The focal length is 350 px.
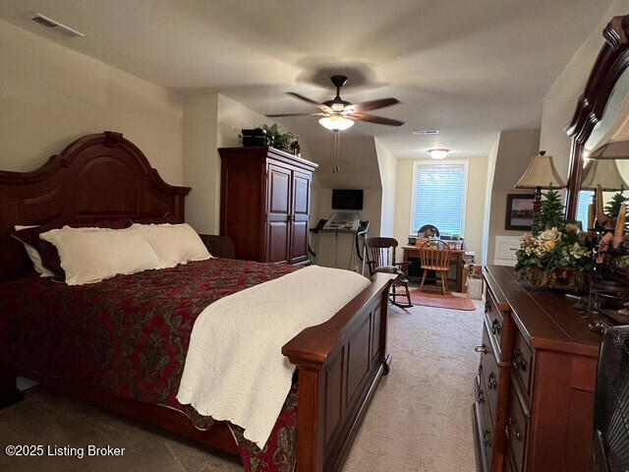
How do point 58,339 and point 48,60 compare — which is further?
point 48,60

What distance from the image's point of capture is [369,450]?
1909 millimetres

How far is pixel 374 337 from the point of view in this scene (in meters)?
2.56

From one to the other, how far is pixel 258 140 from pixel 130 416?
2.65 metres

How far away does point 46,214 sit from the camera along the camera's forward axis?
8.18 feet

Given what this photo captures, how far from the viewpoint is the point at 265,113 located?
13.9 feet

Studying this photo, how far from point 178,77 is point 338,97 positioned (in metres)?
1.48

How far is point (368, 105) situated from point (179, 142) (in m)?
2.09

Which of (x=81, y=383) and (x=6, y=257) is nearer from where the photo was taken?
(x=81, y=383)

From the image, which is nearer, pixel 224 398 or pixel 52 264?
pixel 224 398

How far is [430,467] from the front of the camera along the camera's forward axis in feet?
5.91

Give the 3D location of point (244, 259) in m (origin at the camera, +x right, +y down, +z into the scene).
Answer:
(-0.74, 0.24, 3.71)

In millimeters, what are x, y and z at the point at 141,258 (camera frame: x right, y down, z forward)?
(-1234, 157, 2525)

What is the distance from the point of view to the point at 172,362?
1.63m

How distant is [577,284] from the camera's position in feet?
5.00

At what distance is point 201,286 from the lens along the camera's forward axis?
2098 mm

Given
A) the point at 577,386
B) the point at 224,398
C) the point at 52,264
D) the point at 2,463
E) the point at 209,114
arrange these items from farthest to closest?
the point at 209,114, the point at 52,264, the point at 2,463, the point at 224,398, the point at 577,386

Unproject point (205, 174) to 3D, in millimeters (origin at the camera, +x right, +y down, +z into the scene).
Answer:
(-1137, -643, 3717)

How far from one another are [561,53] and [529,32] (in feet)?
1.48

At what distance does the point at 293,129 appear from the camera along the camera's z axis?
199 inches

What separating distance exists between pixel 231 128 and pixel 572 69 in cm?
302

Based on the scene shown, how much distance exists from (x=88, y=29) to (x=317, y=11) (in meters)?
1.57

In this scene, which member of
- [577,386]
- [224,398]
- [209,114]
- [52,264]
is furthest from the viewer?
[209,114]
